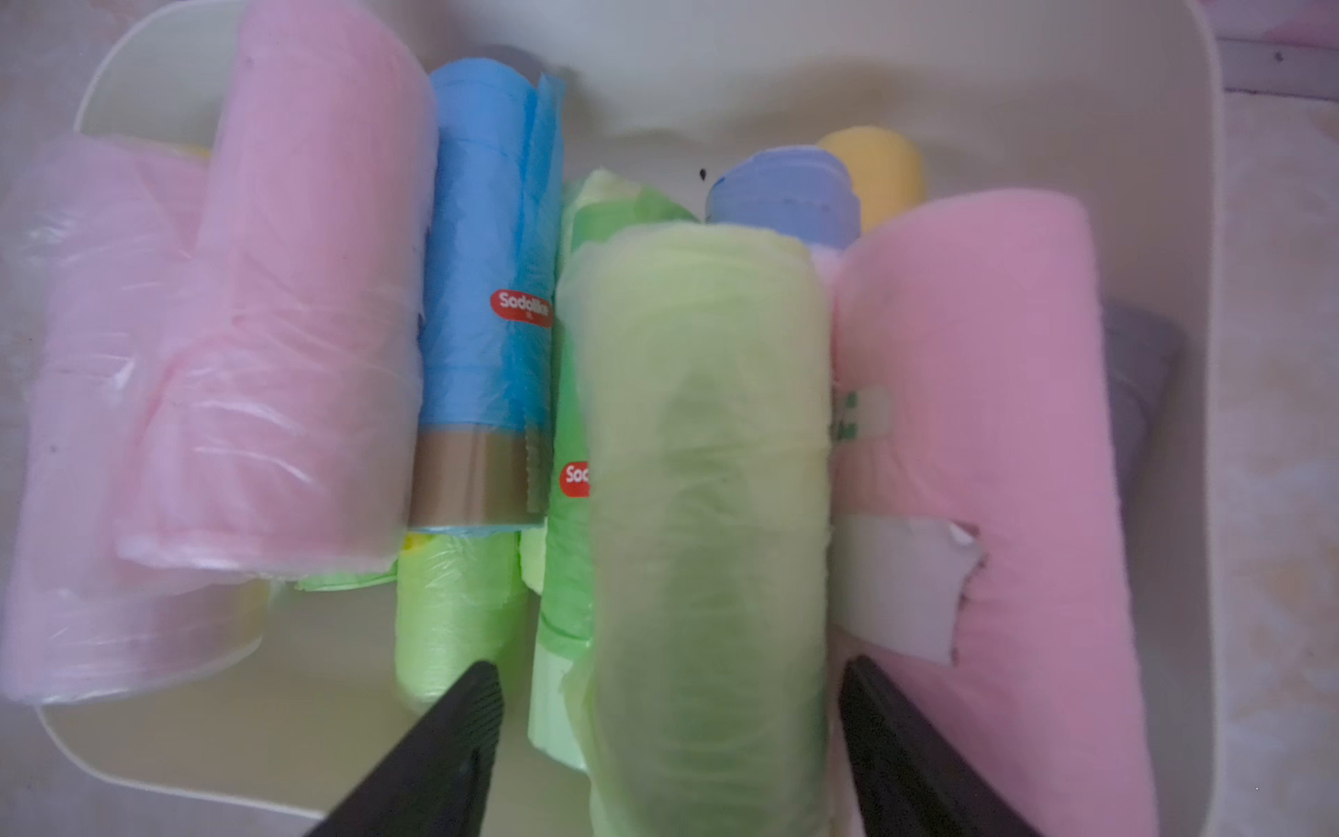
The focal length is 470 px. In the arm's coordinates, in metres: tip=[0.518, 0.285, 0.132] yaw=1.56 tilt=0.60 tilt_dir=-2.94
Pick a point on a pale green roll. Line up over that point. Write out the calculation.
Pale green roll: pixel (710, 471)
Where the gripper would land: (665, 687)
Error right in the picture ≈ 0.011 m
Error up in the picture ≈ 0.040 m
Picture right, in the arm's axes = (cos(yaw), sin(yaw)) = (cos(1.56), sin(1.56)) = (0.011, 1.000)
Picture up, in the arm's axes = (-sin(yaw), cos(yaw)) = (-1.000, 0.011)
Move = error right × picture right + error up × picture up = 0.011 × (0.011, 1.000) + 0.040 × (-1.000, 0.011) = (-0.040, 0.011) m
Target = tip + move = (0.518, 0.285) + (-0.040, 0.011) = (0.478, 0.296) m
Distance to move = √((-0.040)² + 0.011²) = 0.041 m
Already lined up (within 0.02 m)? 0.041 ≥ 0.02, so no
